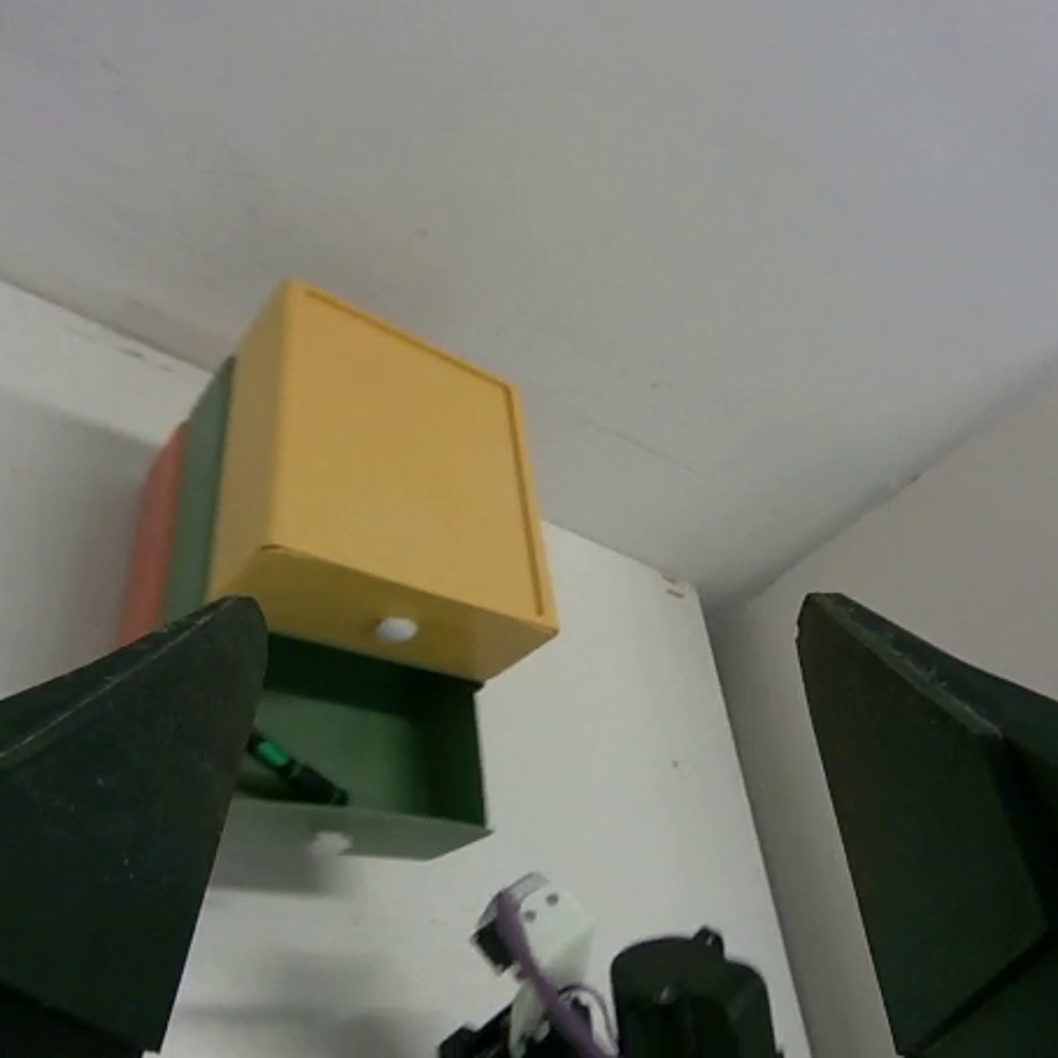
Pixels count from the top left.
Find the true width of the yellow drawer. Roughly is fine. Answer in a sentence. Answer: I'd say 195mm.
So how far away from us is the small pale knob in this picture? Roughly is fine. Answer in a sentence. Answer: I'd estimate 502mm.
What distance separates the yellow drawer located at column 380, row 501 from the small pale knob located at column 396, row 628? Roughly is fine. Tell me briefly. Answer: Just about 71mm.
